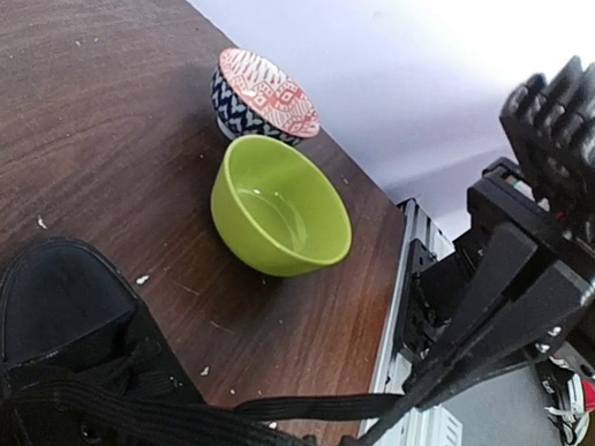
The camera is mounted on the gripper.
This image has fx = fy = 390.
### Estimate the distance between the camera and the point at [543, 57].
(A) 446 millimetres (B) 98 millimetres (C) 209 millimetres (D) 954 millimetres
(A) 446 millimetres

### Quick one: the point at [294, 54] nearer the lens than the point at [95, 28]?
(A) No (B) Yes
(A) No

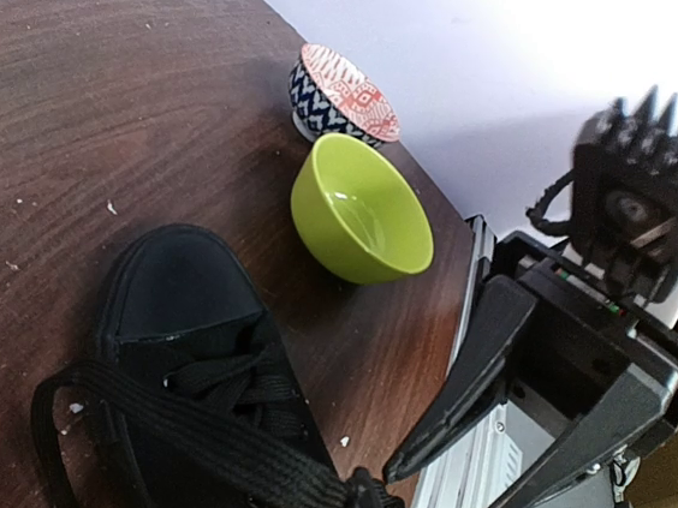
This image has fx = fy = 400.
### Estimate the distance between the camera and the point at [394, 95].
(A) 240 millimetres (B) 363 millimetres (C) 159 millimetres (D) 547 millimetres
(D) 547 millimetres

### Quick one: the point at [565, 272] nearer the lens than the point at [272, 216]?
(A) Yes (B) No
(A) Yes

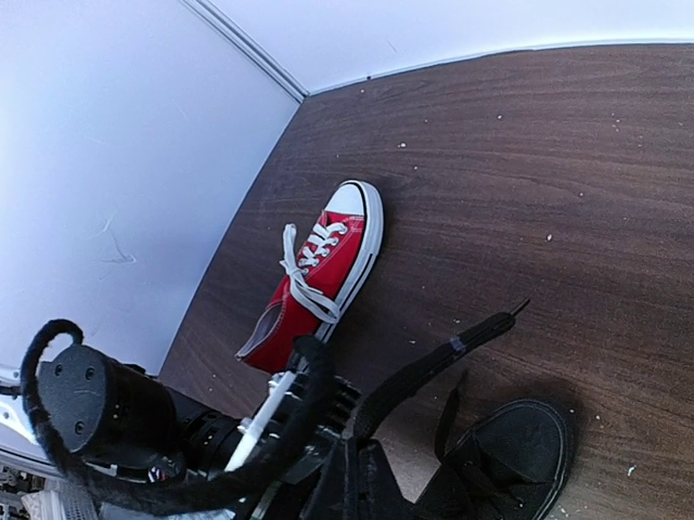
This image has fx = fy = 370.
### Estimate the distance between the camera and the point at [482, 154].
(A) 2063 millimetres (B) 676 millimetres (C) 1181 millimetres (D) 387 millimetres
(D) 387 millimetres

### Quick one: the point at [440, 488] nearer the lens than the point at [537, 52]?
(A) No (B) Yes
(B) Yes

